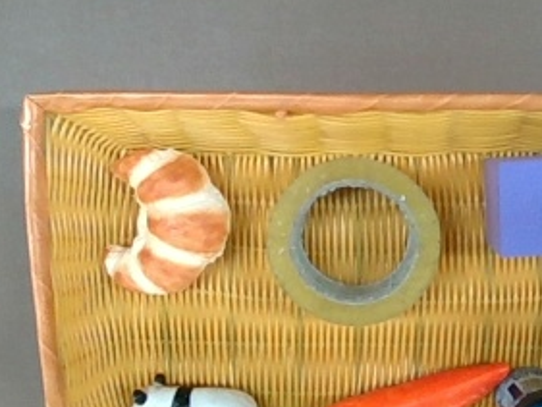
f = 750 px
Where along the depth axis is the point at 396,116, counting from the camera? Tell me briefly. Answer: From the viewpoint of this photo, the point at 396,116 is 46.8 cm away.
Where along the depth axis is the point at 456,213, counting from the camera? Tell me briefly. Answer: From the viewpoint of this photo, the point at 456,213 is 51.8 cm away.
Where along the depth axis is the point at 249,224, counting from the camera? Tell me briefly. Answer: From the viewpoint of this photo, the point at 249,224 is 53.9 cm away.
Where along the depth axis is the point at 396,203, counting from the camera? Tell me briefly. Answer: From the viewpoint of this photo, the point at 396,203 is 47.4 cm away.
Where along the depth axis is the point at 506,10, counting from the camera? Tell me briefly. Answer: From the viewpoint of this photo, the point at 506,10 is 50.9 cm away.
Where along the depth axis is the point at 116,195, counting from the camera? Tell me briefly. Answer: From the viewpoint of this photo, the point at 116,195 is 54.6 cm away.
